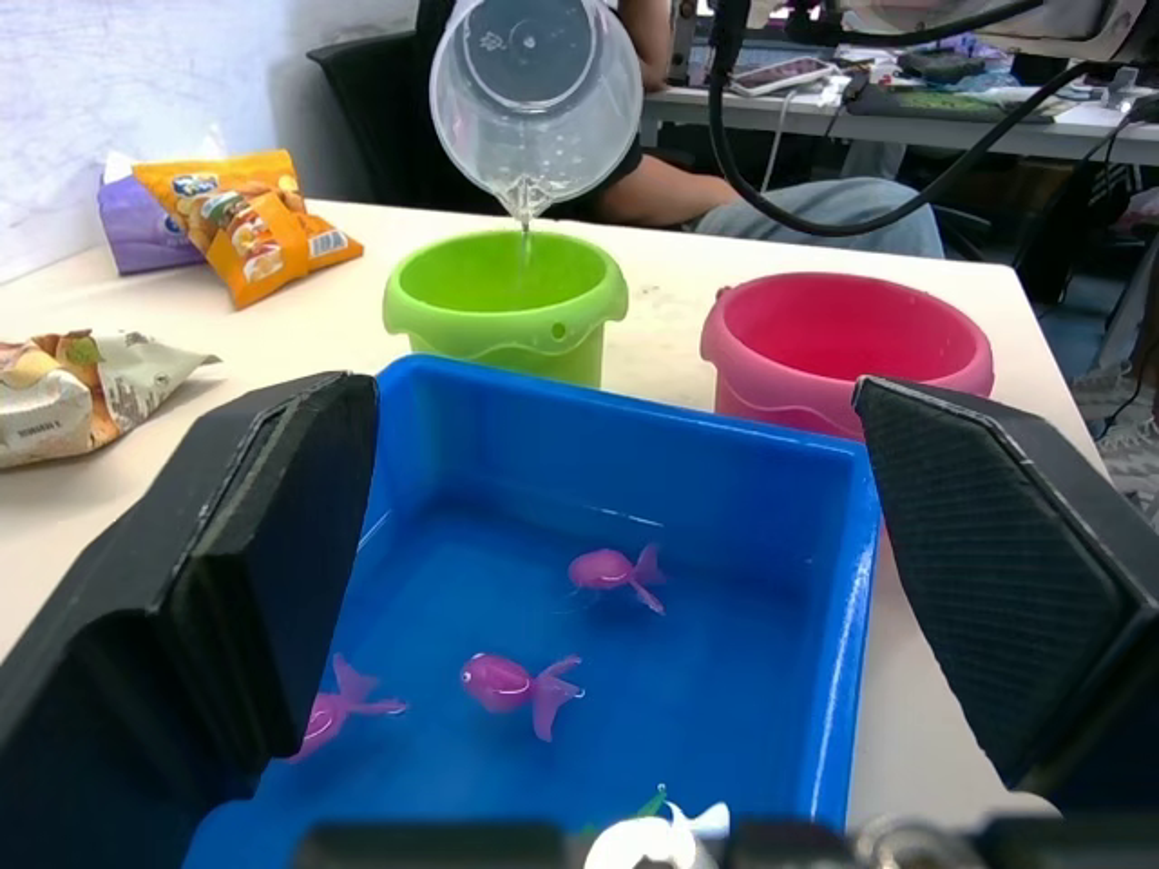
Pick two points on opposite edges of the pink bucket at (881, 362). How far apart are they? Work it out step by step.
Actual span ≈ 12.1 cm
Endpoints: (705, 329), (993, 383)
Span in pixels = √((993 − 705)² + (383 − 329)²) = 293 px
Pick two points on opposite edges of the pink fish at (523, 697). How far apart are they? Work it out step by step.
Actual span ≈ 3.4 cm
Endpoints: (471, 696), (570, 699)
Span in pixels = √((570 − 471)² + (699 − 696)²) = 99 px
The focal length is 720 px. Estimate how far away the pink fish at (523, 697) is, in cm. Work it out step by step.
Distance from the camera = focal length × actual span / span in pixels = 720 × 3.4 / 99 = 24.7 cm
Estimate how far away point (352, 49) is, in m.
0.93
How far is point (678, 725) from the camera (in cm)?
23.7
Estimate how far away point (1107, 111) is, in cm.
99.5
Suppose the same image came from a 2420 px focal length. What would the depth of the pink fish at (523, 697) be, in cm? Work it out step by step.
Distance from the camera = focal length × actual span / span in pixels = 2420 × 3.4 / 99 = 83.1 cm
